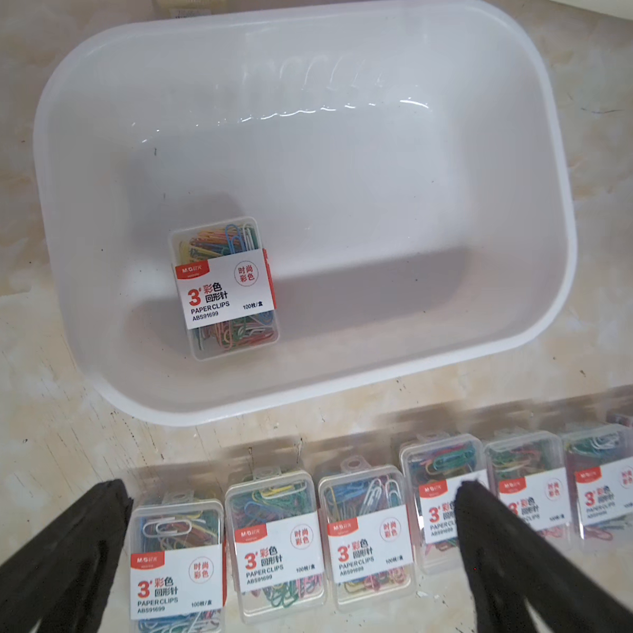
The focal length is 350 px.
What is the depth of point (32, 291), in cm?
20.1
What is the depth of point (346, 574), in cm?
19.6
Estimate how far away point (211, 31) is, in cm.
16.0
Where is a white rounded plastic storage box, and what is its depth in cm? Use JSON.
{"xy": [361, 124], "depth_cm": 22.3}
